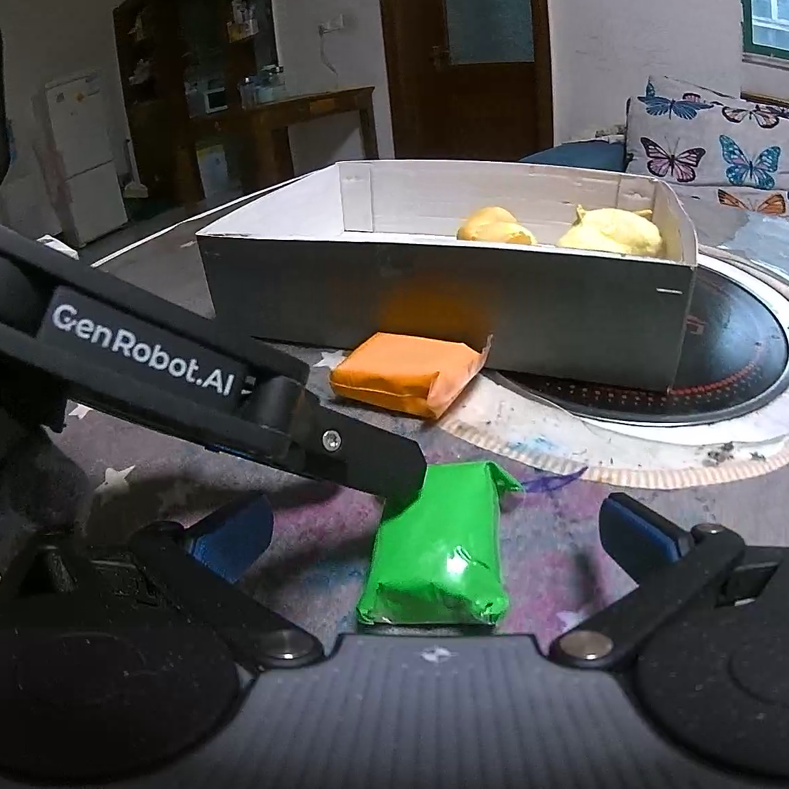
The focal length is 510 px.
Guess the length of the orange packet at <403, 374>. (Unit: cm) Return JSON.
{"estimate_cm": 6.8}
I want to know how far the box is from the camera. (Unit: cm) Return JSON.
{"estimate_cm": 25.2}
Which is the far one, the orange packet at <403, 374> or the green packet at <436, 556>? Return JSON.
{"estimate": "orange packet"}
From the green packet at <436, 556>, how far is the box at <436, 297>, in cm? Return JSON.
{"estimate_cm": 14.8}
